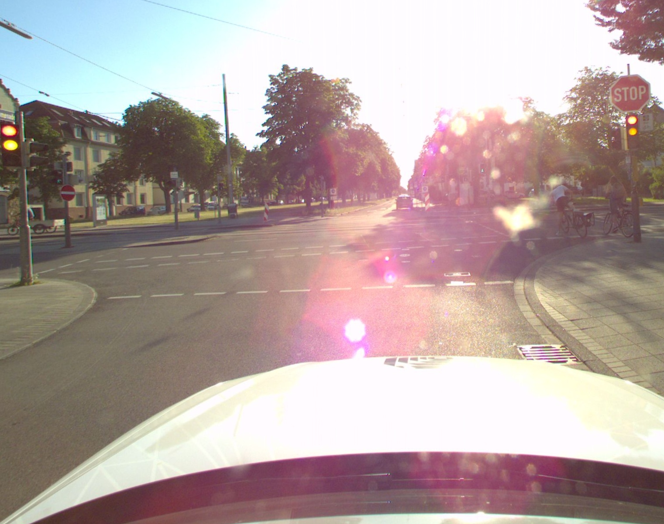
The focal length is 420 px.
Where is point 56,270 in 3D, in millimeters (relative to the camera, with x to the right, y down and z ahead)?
(-6860, 76, 12583)

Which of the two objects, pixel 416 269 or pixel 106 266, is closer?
pixel 416 269

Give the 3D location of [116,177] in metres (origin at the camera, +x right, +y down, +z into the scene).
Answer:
(-24.07, -9.97, 53.52)

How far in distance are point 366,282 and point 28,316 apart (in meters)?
4.74

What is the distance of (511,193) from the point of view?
195ft

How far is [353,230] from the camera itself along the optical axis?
56.9 ft

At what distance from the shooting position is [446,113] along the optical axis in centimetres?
4113

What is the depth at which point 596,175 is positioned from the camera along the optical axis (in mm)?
50392

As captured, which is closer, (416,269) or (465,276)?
(465,276)

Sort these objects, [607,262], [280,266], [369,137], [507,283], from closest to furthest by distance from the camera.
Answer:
[507,283], [607,262], [280,266], [369,137]

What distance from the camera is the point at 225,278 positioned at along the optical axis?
910 cm

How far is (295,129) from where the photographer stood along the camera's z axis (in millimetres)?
37609

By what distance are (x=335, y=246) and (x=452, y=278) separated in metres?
5.94

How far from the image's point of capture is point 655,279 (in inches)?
221

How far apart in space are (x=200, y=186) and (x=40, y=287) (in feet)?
204

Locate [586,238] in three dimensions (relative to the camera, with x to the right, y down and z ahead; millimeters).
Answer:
(7396, -584, 11205)

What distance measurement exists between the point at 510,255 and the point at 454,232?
5256 millimetres

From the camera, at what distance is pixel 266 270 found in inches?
381

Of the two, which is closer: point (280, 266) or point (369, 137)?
point (280, 266)

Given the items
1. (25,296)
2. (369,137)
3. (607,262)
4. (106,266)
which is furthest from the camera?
(369,137)

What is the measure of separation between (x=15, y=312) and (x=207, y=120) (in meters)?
70.1

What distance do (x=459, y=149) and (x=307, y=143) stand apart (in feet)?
43.3

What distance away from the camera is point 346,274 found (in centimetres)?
864
